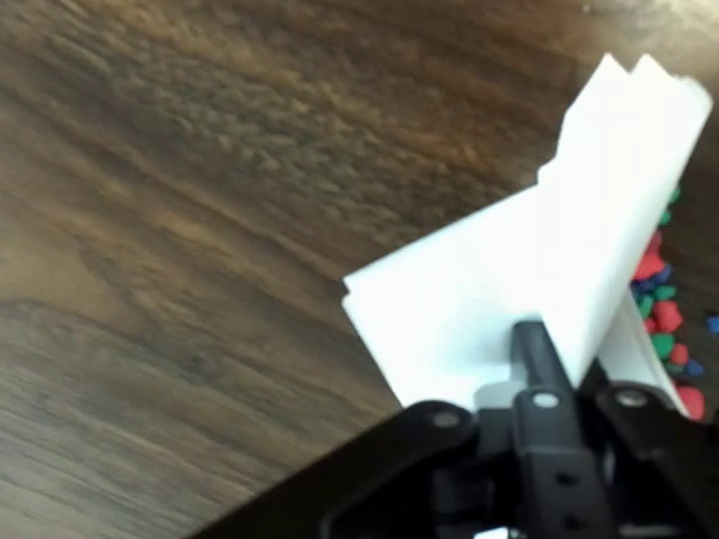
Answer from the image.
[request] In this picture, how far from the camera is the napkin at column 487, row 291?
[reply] Approx. 16.2 cm
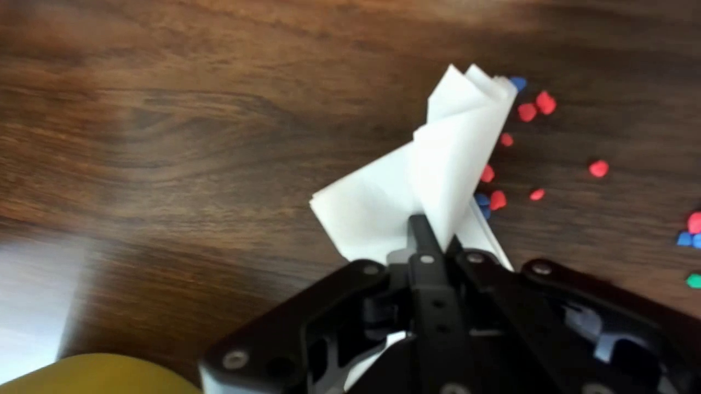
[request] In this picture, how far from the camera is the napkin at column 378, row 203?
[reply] Approx. 16.4 cm
